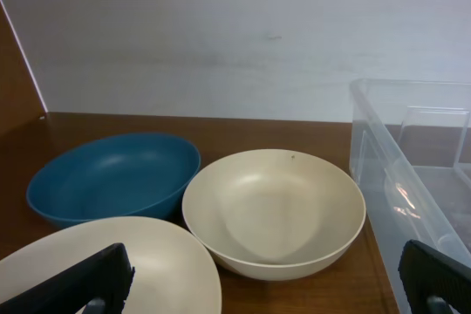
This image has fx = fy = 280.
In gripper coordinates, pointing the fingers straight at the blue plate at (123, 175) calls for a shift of 22.0 cm to the left and 14.0 cm down.
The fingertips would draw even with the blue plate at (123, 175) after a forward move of 30.0 cm.
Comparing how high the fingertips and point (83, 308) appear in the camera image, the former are higher.
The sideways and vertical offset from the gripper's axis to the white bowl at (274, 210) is 0.7 cm to the right and 14.9 cm down.
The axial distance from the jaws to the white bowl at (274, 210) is 22.6 cm.
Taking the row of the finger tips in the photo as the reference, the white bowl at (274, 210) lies above it.
